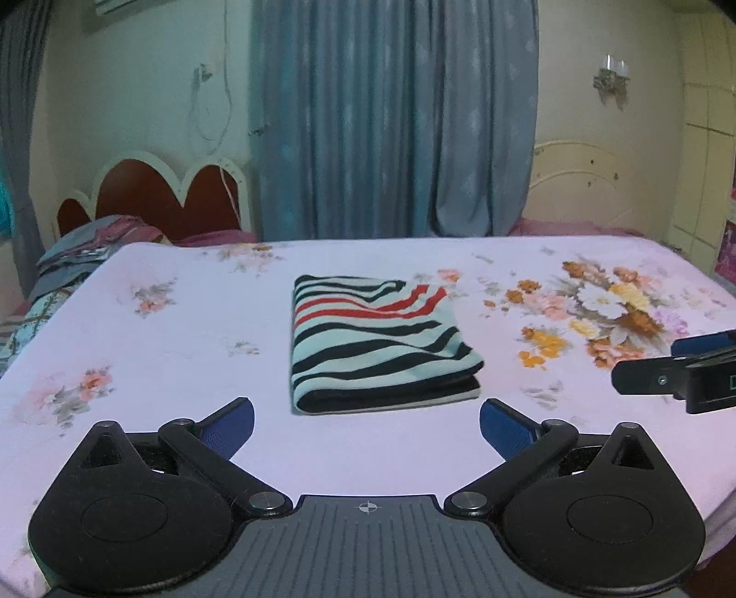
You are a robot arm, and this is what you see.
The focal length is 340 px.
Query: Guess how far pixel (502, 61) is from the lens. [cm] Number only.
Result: 148
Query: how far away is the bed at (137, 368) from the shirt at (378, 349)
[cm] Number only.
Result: 36
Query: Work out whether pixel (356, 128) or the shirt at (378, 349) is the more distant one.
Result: pixel (356, 128)
